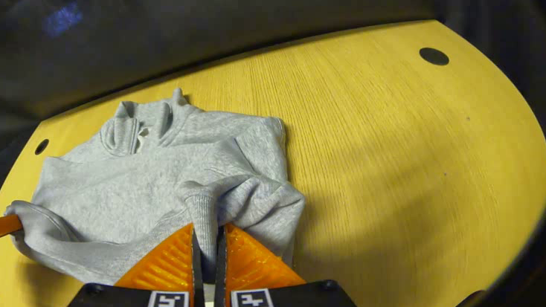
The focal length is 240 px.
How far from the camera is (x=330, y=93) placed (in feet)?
1.021

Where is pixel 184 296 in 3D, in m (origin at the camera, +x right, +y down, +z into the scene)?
(-0.025, 0.058, 0.065)

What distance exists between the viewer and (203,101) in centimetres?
34.7

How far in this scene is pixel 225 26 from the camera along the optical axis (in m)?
0.347

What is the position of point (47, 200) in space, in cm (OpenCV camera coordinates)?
(-31.8, 9.6, 22.9)

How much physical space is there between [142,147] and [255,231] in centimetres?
22.7

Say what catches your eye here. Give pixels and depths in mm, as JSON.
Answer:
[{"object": "round table", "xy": [402, 149], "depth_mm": 239}]

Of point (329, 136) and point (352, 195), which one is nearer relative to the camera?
point (352, 195)

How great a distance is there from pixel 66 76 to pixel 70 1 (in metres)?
0.193

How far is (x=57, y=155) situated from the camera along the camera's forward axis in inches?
13.23

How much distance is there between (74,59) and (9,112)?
0.324 m

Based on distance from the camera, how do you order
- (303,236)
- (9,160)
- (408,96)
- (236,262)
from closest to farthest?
(236,262) → (303,236) → (408,96) → (9,160)

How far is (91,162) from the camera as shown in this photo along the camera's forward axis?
0.290 m

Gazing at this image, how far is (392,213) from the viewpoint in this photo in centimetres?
19.6

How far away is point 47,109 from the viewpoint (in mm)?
383

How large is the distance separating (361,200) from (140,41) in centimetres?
42.8

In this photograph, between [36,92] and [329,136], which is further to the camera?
[36,92]

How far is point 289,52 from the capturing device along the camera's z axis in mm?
383
